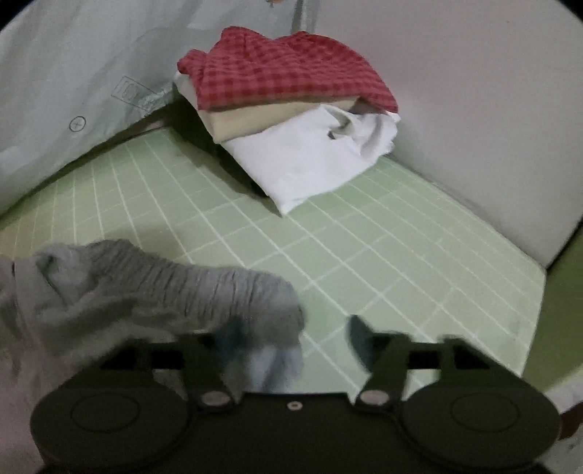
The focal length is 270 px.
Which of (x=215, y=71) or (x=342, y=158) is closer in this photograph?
(x=215, y=71)

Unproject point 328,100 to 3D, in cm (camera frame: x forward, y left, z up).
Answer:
(24.9, -3.1, 15.8)

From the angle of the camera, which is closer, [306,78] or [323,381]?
[323,381]

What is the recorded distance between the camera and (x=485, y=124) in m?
0.267

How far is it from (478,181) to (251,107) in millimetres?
313

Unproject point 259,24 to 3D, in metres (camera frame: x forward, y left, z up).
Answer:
(0.354, 0.070, 0.412)

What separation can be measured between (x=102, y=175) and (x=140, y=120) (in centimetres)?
15.2

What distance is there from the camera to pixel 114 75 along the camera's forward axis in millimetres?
258

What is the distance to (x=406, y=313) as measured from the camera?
0.201 m

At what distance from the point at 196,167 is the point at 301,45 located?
21.8 cm

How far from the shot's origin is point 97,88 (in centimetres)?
25.0

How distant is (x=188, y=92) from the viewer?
12.44 inches

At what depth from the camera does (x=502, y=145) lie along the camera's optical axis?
261 millimetres

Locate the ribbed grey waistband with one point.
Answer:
[190, 287]

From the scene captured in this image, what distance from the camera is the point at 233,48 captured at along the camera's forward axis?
0.250 meters

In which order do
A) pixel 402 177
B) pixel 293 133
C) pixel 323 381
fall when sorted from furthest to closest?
pixel 402 177, pixel 293 133, pixel 323 381

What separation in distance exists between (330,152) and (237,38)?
0.196m

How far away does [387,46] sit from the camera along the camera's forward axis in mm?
310
